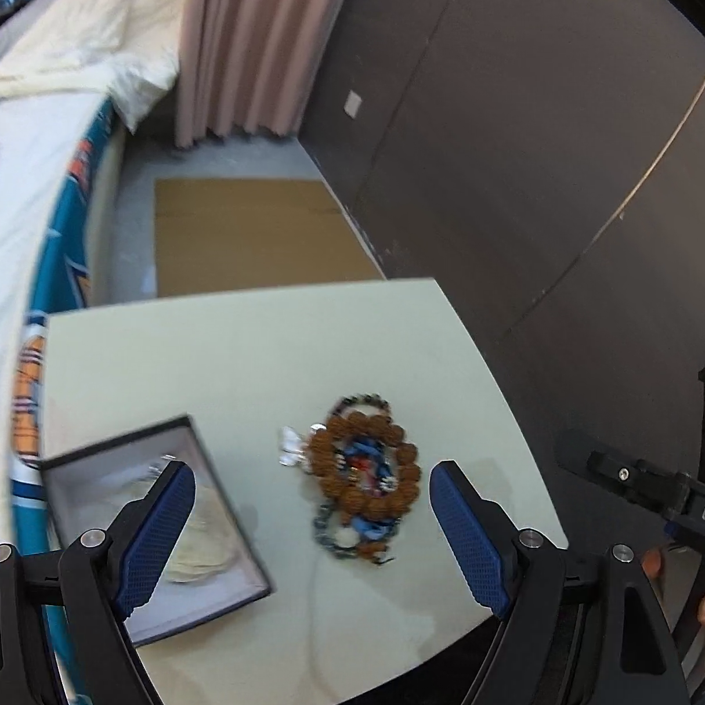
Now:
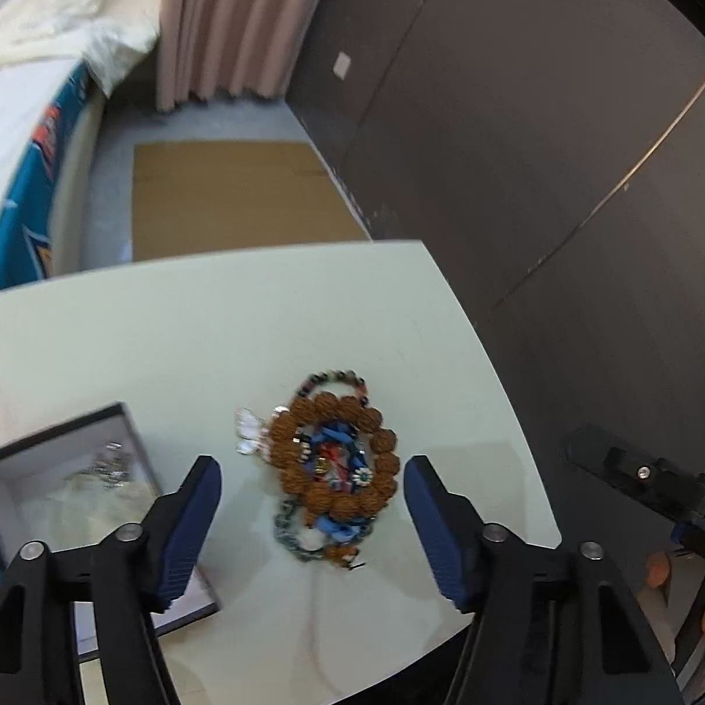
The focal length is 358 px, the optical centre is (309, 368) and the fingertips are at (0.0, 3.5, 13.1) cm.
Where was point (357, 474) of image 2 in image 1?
[384, 482]
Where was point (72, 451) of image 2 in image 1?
[134, 459]
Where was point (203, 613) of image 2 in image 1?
[257, 596]
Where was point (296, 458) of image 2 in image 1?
[334, 467]
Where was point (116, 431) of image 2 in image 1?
[181, 441]
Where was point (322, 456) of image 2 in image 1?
[354, 467]
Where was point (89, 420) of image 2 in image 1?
[154, 431]
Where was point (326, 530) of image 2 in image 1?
[359, 528]
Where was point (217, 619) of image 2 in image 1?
[266, 603]
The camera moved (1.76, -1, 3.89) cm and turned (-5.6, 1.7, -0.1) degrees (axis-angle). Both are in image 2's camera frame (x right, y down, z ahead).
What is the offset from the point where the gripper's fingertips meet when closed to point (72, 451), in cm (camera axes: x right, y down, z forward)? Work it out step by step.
In image 1: (134, 459)
Lens distortion: too large to triangulate
Depth ≈ 17.5 cm
Right of the camera ≈ -14.1 cm
Down from the camera ≈ 4.9 cm
Offset = (right, down, depth) - fingertips = (-14.1, 4.9, 17.5) - (0.0, 3.5, 13.1) = (-14.1, 1.4, 4.4) cm
Between the fingers? no
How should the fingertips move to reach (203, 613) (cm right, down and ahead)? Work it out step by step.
In image 1: (257, 596)
Lens distortion: too large to triangulate
Depth ≈ 13.4 cm
Right of the camera ≈ -5.0 cm
Down from the camera ≈ 11.5 cm
Offset = (right, down, depth) - fingertips = (-5.0, 11.5, 13.4) - (0.0, 3.5, 13.1) = (-5.0, 8.0, 0.3) cm
Between the fingers? no
